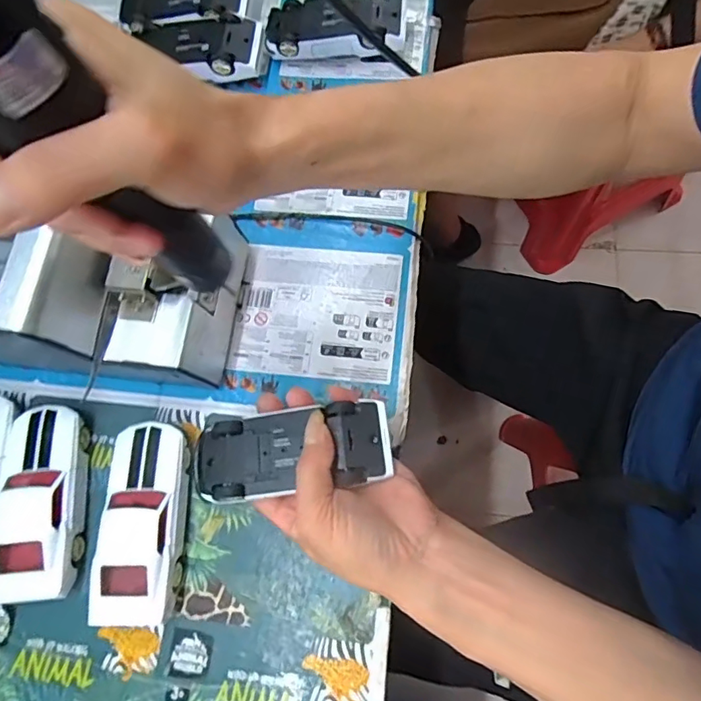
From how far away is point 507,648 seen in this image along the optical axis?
30.0 cm

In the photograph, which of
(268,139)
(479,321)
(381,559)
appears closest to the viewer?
(268,139)

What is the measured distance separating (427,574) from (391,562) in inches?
0.90

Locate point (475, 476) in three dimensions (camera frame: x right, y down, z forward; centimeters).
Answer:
(26.5, 26.5, 109.1)

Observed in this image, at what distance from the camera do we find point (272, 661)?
14.23 inches

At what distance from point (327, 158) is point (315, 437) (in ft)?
0.552

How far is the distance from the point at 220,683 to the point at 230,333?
243 mm

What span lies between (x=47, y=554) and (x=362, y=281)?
29.2 centimetres

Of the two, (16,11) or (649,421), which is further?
(649,421)

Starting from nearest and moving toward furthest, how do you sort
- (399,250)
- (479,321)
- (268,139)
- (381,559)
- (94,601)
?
(268,139)
(381,559)
(94,601)
(399,250)
(479,321)

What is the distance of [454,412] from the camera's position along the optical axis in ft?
3.668

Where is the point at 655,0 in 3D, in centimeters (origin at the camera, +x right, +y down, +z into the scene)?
(36.3, -41.6, 57.0)

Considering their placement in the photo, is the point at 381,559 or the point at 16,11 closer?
the point at 16,11

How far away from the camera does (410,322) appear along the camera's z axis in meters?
0.405

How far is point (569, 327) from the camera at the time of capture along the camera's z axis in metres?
0.567

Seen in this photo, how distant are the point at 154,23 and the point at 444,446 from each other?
901 mm

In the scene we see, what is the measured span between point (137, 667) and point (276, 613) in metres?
0.100

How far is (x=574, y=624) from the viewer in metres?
0.304

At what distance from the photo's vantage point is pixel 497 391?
2.133 ft

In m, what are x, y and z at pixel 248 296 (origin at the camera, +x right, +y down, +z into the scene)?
(-0.084, -0.045, 0.425)

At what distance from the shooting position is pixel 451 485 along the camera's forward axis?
1085mm

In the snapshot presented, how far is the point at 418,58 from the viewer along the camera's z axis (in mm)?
464

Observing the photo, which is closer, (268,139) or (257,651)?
(268,139)
